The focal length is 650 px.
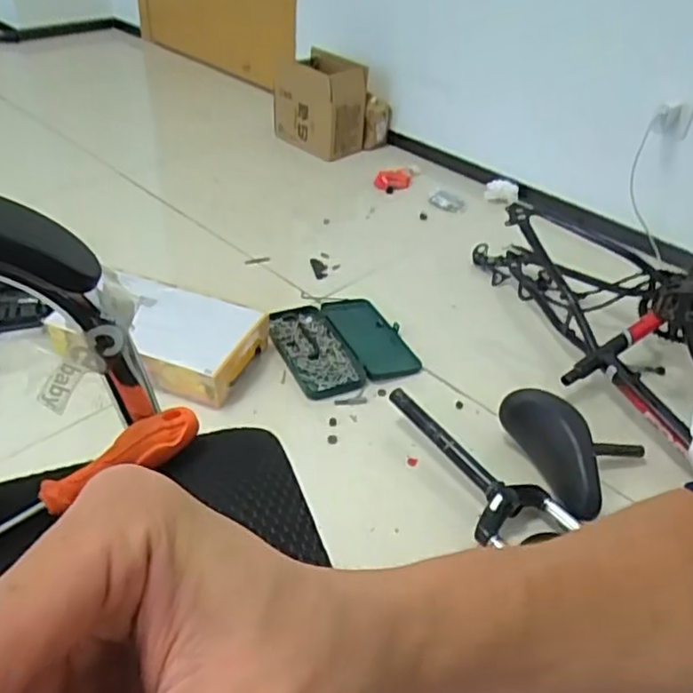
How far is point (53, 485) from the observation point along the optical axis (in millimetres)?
401

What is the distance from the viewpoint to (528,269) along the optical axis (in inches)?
59.86

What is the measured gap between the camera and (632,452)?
1.089 meters

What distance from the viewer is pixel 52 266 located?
349mm

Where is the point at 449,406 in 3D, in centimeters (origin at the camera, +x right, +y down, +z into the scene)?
(18.7, 10.9, 118.8)

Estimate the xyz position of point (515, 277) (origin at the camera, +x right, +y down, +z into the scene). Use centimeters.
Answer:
(38.5, -15.7, 148.6)

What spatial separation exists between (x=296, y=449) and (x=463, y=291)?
62.6 cm

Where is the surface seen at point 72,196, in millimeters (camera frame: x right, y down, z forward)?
(-758, -414, 1807)

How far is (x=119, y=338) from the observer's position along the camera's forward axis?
401mm

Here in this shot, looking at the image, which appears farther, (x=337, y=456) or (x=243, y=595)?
(x=337, y=456)

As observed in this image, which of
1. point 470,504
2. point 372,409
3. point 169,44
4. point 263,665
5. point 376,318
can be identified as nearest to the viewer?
point 263,665

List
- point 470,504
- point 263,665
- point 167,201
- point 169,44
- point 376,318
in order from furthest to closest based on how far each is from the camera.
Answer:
point 169,44 > point 167,201 > point 376,318 > point 470,504 > point 263,665

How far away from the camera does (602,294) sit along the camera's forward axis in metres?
1.403

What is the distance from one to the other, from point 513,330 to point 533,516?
1.844 ft

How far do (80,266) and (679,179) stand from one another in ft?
5.418

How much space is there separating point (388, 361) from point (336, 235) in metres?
0.482

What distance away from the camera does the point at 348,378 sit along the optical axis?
1.211 metres

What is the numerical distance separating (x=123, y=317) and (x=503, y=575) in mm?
285

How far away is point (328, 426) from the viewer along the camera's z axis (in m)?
1.124

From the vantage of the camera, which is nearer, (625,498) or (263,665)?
(263,665)

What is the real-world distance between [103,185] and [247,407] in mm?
968

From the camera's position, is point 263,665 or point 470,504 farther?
point 470,504

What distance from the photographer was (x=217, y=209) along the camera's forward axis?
64.89 inches
